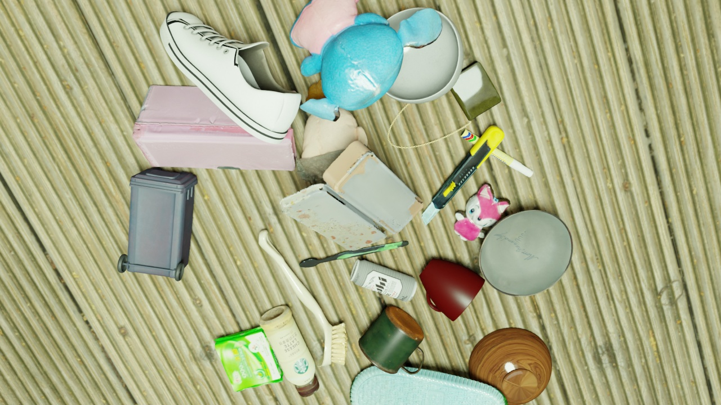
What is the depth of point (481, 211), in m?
0.81
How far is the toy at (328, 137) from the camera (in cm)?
79.0
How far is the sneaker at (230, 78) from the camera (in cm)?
71.1
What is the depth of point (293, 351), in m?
0.87
